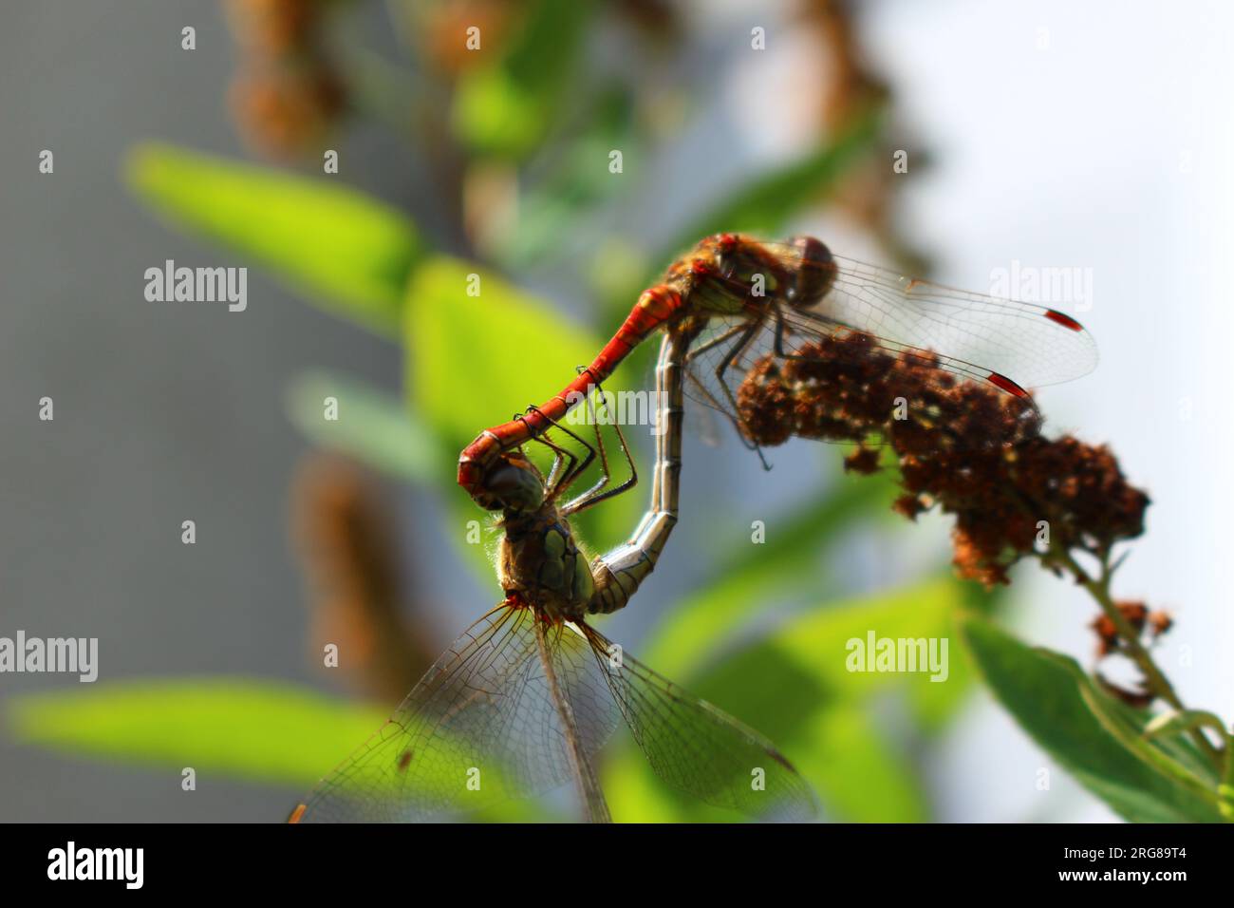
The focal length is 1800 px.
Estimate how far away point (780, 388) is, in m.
0.141
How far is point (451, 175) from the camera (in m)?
0.240
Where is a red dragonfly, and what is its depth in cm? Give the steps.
Location: (805, 317)
Edge pixels: (464, 451), (1072, 317)
Apparent size = √((1072 - 464)² + (451 - 317)²) = 623 px
True size ≈ 5.1 cm
Distance = focal length × true size / apparent size = 1800 × 5.1 / 623 = 14.7 cm
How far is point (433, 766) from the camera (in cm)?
16.7
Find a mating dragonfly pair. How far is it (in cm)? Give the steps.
Location: (551, 592)
Edge pixels: (305, 821), (891, 277)
Apparent size = √((891 - 305)² + (821 - 277)²) = 800 px
True size ≈ 6.9 cm
Distance = focal length × true size / apparent size = 1800 × 6.9 / 800 = 15.5 cm
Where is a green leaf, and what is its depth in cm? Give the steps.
Location: (213, 729)
Edge pixels: (9, 707), (556, 818)
Apparent size = √((556 - 9)² + (818 - 707)²) = 558 px
True size ≈ 6.0 cm
Distance = focal length × true size / apparent size = 1800 × 6.0 / 558 = 19.4 cm
